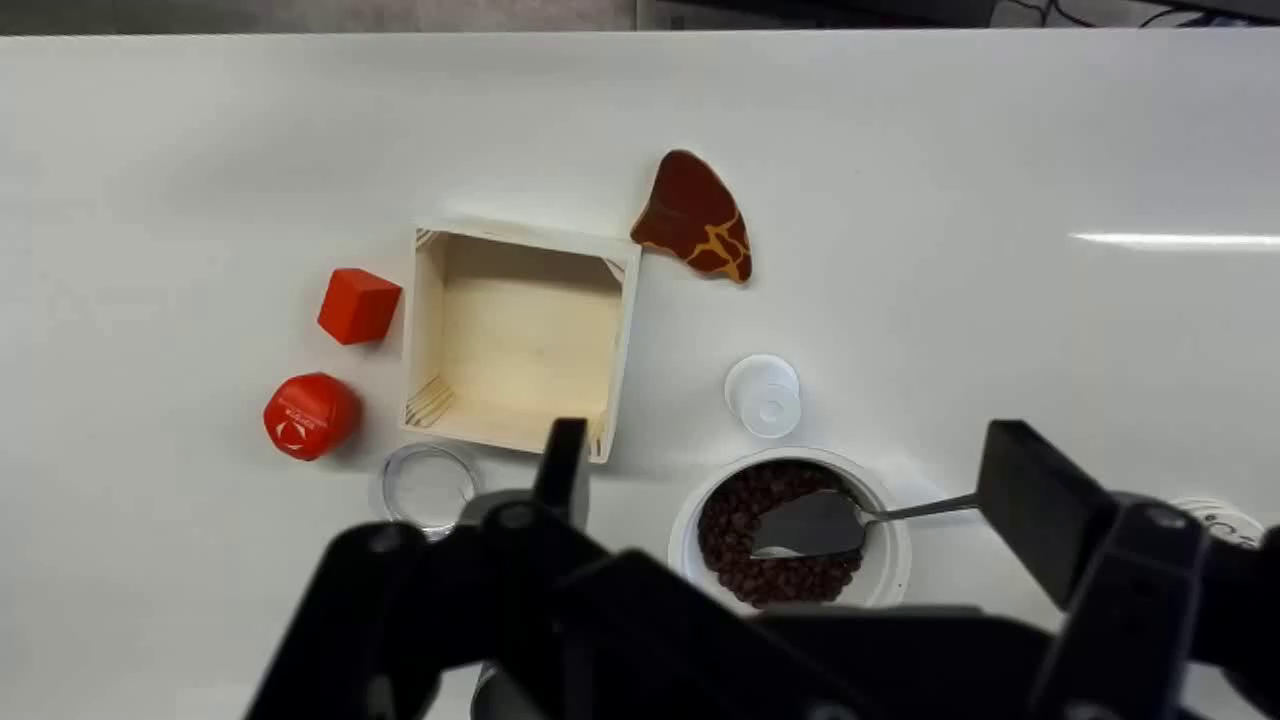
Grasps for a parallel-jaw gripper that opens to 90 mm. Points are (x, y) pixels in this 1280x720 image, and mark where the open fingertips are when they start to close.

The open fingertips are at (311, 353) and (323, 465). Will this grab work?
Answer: Yes

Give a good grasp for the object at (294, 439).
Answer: [[283, 366], [352, 453]]

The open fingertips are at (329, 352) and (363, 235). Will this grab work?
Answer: Yes

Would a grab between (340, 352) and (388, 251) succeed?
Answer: Yes

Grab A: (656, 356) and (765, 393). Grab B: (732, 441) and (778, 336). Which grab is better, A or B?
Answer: B

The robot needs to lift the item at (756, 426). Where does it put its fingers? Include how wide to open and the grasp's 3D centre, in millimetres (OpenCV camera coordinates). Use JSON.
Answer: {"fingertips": [[721, 401], [810, 378]], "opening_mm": 59, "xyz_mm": [79, 18, 481]}

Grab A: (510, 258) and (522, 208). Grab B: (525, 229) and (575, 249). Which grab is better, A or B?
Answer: A

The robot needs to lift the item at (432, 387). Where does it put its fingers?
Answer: [[532, 200], [563, 277]]

